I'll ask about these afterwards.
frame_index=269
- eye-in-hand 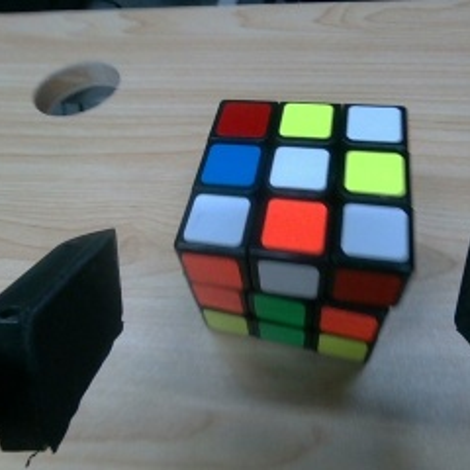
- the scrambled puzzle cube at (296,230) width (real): 0.054 m.
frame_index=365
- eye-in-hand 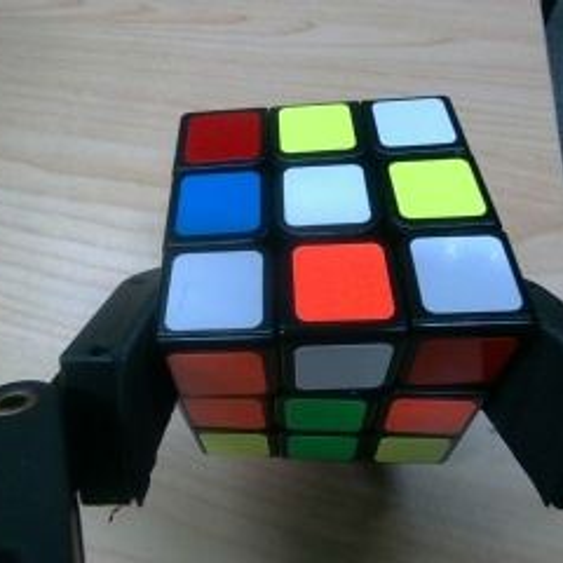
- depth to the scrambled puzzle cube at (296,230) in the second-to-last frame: 0.100 m.
